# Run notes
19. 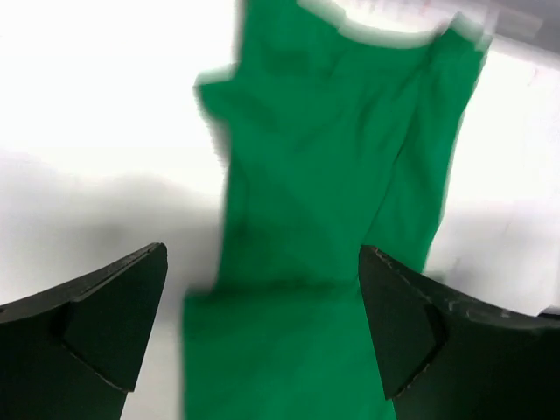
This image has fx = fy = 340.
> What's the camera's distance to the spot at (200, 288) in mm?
252 mm.
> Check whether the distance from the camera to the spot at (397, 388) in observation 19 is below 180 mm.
Yes.
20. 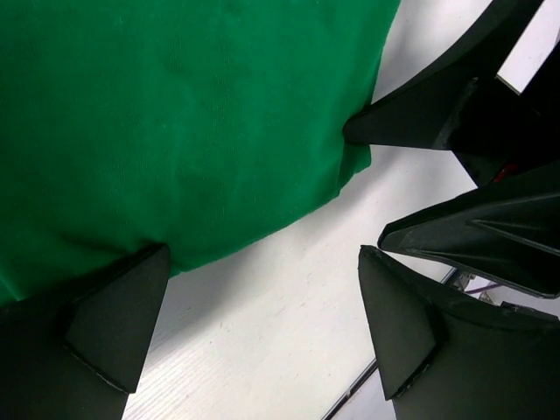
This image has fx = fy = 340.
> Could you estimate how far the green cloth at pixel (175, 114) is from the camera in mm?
126 mm.
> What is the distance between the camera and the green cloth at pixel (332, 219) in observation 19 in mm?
270 mm.
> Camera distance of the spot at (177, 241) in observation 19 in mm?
241 mm.
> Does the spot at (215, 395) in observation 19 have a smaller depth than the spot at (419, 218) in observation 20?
No.
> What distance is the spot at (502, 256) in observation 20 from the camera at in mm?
152 mm.
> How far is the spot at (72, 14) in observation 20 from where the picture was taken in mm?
94 mm.
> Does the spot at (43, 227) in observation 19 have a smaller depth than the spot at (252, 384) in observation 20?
Yes.
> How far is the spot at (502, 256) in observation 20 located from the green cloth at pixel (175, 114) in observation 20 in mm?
152 mm.
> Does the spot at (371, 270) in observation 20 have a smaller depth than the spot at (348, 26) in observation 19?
Yes.
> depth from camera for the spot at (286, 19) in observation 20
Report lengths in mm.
142 mm.
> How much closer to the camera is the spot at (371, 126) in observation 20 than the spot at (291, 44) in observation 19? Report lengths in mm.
33 mm.
